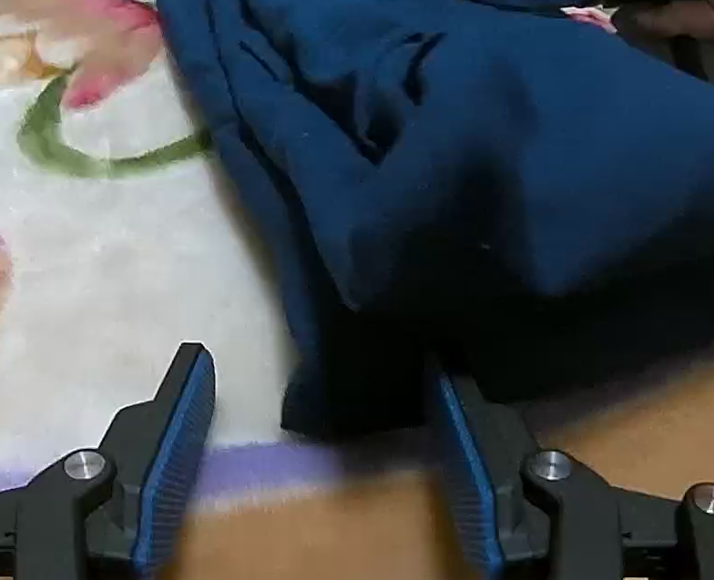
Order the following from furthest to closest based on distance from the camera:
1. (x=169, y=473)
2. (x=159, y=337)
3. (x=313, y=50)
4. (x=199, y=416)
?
1. (x=313, y=50)
2. (x=159, y=337)
3. (x=199, y=416)
4. (x=169, y=473)

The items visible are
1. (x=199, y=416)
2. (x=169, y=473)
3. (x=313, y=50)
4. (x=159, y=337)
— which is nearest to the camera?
(x=169, y=473)

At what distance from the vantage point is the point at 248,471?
115 mm

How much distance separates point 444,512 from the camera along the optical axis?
117 mm

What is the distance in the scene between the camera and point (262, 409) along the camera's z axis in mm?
127

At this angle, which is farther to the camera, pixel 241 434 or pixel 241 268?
pixel 241 268

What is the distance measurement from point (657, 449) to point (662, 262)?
0.05m

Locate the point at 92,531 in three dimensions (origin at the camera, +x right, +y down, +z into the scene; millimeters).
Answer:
(-36, 35, 68)

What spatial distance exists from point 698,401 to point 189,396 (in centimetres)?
13.8

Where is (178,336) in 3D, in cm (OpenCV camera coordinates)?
(-4.4, 1.2, 13.5)

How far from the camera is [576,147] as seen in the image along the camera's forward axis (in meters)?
0.11

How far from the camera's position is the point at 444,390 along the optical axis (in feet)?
0.33

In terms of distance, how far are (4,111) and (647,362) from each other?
241mm

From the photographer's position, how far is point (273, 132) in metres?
0.15

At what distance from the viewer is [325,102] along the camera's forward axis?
15.0cm

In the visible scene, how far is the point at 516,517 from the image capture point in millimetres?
74

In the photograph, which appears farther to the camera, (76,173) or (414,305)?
(76,173)

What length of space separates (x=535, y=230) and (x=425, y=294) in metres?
0.02

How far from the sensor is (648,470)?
0.12m

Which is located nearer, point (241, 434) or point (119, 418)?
point (119, 418)

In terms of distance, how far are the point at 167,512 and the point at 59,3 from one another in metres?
0.29

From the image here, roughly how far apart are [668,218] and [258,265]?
108 mm

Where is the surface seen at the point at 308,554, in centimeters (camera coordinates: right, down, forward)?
(-0.9, 5.3, 10.5)
